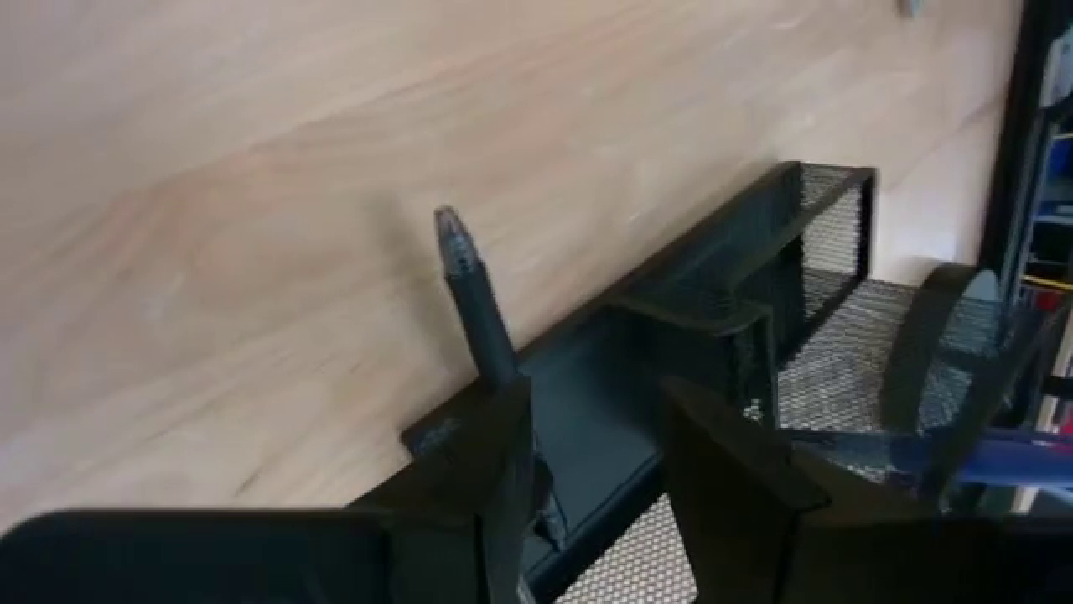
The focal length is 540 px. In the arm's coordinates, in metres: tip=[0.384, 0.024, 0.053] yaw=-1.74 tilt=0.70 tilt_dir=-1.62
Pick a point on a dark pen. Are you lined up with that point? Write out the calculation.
Dark pen: pixel (475, 302)
Going straight down, the gripper lands at: (468, 338)
Error right in the image ≈ 0.001 m
Error up in the image ≈ 0.010 m
Image right, in the arm's axes = (cos(yaw), sin(yaw)) = (cos(-1.74), sin(-1.74)) = (-0.168, -0.986)
Image up, in the arm's axes = (-sin(yaw), cos(yaw)) = (0.986, -0.168)
Move = error right × image right + error up × image up = 0.001 × (-0.168, -0.986) + 0.010 × (0.986, -0.168) = (0.010, -0.003) m
New position = tip + move = (0.384, 0.024) + (0.010, -0.003) = (0.394, 0.021) m
Length of the move = √(0.010² + (-0.003)²) = 0.010 m
Lined up (within 0.02 m)? 0.010 < 0.02, so yes
